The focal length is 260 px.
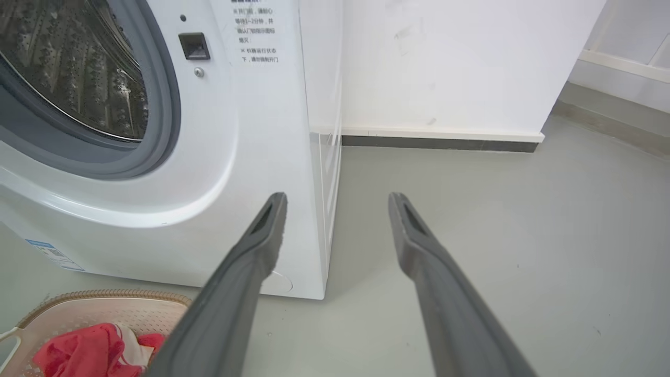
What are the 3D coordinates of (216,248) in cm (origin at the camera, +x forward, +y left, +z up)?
(41.7, 18.9, -10.3)

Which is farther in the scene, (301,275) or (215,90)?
(301,275)

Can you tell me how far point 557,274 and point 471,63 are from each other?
1.955 ft

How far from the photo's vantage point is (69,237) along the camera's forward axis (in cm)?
45.1

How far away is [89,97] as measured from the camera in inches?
21.54

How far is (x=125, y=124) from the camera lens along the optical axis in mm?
581

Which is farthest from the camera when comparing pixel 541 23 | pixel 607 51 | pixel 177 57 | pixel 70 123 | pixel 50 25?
pixel 607 51

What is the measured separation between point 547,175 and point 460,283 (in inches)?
39.24

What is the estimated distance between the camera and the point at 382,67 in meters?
0.785

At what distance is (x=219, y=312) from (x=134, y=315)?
52.4 centimetres

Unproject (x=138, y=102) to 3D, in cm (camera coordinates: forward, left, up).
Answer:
(61.5, 47.0, 19.9)

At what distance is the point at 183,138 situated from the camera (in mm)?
301

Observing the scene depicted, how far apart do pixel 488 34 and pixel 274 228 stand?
0.860 metres

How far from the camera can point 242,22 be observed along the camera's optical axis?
0.194 metres

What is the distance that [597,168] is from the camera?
831 mm

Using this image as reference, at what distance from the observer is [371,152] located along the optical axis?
0.941 m

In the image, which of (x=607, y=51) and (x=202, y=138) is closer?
(x=202, y=138)
